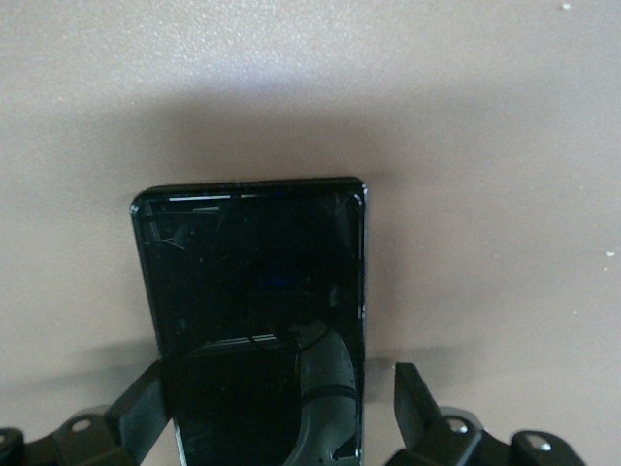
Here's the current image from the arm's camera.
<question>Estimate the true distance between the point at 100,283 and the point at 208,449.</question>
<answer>74 mm.</answer>
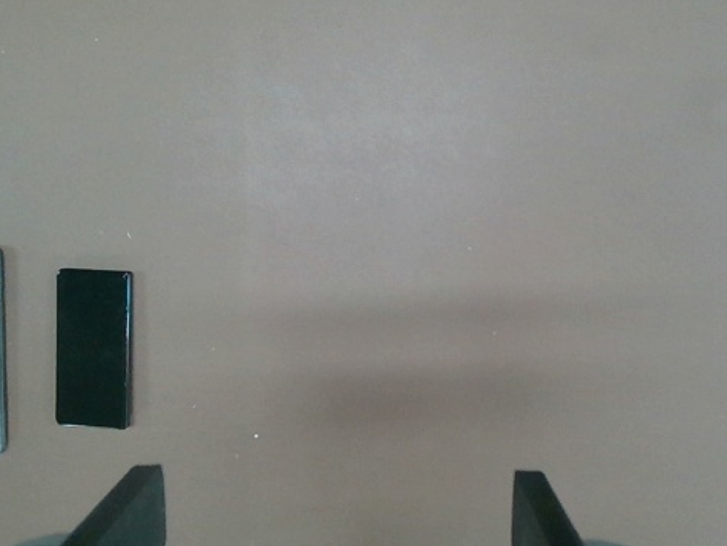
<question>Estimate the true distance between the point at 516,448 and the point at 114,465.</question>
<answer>407 mm.</answer>
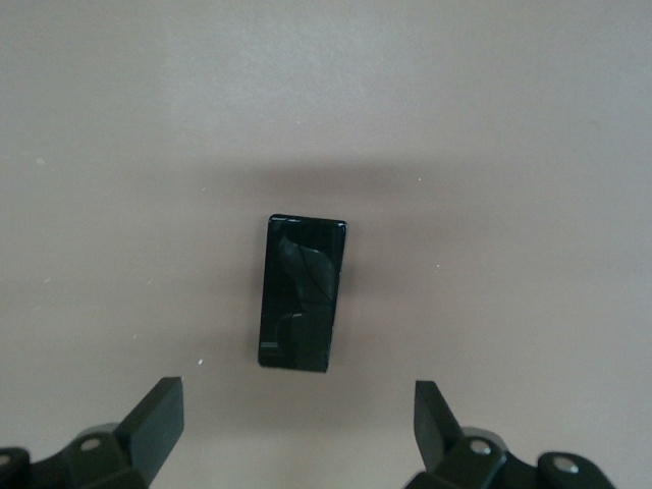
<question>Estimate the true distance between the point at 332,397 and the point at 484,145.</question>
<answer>296 mm.</answer>
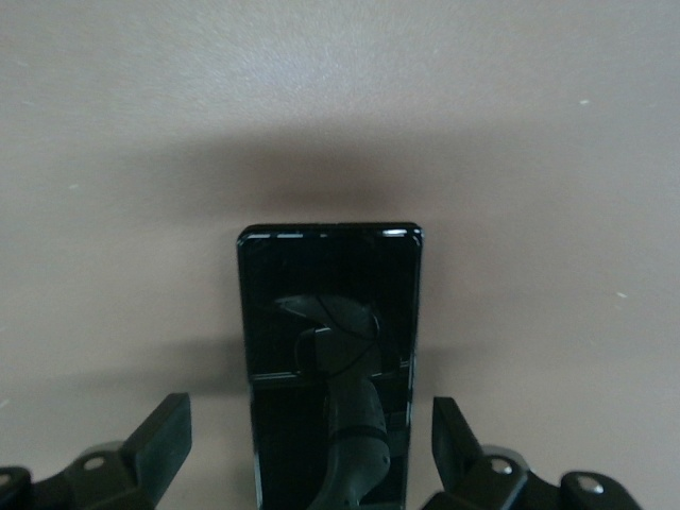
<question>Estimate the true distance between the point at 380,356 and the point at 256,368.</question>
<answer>50 mm.</answer>
